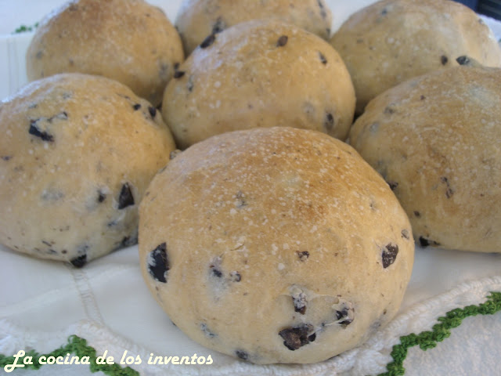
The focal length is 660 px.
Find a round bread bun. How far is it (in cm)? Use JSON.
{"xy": [275, 244], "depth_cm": 19.2}
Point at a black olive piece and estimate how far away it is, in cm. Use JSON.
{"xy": [159, 263], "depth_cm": 20.4}
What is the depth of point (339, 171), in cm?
21.3
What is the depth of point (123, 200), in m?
0.24
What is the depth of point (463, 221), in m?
0.23
